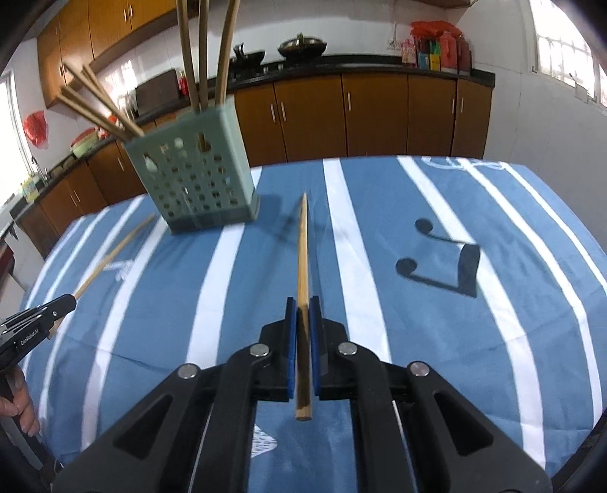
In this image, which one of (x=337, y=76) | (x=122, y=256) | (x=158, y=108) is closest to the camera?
(x=122, y=256)

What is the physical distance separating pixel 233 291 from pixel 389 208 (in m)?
0.198

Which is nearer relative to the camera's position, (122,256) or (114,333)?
(114,333)

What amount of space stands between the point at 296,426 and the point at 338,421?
0.028m

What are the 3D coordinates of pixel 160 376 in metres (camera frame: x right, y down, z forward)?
(-0.119, 0.109, 0.147)

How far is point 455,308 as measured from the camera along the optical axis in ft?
0.524

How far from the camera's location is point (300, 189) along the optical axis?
0.316 metres

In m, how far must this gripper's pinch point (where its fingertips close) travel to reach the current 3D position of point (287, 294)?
0.069

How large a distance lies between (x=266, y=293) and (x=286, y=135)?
1273 millimetres

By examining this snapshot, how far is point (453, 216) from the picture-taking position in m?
0.241

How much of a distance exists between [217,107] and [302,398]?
23.0 cm

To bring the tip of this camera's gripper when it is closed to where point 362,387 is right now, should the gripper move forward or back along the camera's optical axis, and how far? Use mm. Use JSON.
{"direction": "back", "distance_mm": 70}

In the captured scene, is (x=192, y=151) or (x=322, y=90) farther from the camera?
(x=322, y=90)

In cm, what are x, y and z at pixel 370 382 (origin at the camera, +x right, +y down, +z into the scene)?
(2.1, 4.1, 6.1)

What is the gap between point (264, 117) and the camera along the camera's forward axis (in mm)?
1171

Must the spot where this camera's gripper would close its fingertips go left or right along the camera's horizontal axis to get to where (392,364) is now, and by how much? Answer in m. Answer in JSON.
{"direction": "right", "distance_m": 0.032}

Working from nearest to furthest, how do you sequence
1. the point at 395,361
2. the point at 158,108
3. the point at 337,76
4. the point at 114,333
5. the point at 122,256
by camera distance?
the point at 395,361
the point at 114,333
the point at 122,256
the point at 337,76
the point at 158,108

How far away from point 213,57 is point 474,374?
2.063 meters

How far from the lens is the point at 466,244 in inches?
8.12

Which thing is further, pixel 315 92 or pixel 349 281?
pixel 315 92

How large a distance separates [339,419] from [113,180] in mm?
1947

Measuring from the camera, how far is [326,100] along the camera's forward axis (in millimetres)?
1125

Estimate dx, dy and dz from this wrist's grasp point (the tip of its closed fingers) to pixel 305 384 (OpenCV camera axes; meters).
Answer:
(0.000, 0.029, -0.032)

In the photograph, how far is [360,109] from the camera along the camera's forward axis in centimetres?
116.4

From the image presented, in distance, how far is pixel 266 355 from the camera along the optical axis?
0.075m

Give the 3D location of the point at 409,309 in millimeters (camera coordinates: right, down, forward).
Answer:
(86, 50, 168)

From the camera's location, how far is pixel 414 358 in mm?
140
